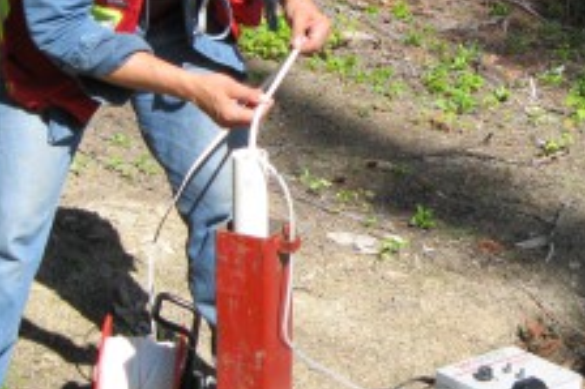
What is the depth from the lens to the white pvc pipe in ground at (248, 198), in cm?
329.5
